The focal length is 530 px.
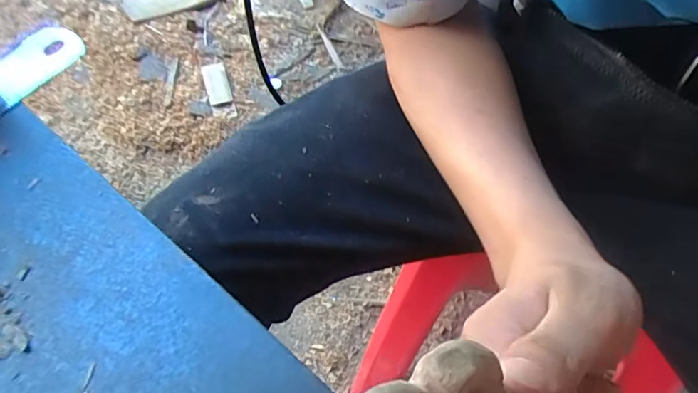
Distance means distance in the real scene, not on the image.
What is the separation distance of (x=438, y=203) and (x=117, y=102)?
128.1 cm

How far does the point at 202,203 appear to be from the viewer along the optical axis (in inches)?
14.59

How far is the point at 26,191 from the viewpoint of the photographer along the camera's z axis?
0.506 feet

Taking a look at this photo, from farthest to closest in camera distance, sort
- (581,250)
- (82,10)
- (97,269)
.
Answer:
(82,10)
(581,250)
(97,269)

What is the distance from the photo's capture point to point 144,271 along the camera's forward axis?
0.136 metres

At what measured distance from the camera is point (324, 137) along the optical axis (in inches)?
15.73

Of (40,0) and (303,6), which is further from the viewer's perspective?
(40,0)

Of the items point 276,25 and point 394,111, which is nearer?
point 394,111

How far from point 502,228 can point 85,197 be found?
0.212 meters

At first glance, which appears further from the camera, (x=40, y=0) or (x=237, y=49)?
(x=40, y=0)

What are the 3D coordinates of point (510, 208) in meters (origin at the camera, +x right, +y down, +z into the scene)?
(0.089, 0.007, 0.290)

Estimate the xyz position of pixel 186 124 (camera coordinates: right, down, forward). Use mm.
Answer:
(-404, -180, 1309)

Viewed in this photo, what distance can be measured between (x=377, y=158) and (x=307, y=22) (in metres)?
1.327

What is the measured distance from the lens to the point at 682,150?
0.368m

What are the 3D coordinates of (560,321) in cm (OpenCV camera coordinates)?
(7.7, 4.5, 19.1)

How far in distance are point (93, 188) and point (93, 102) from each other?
140.1 centimetres

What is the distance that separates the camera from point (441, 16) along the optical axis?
0.379 metres

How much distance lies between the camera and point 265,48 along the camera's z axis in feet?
5.128

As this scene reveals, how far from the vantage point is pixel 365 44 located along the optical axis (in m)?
1.502

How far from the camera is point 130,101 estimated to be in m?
1.458

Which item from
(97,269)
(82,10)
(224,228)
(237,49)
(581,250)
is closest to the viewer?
(97,269)

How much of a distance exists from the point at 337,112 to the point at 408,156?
0.065m
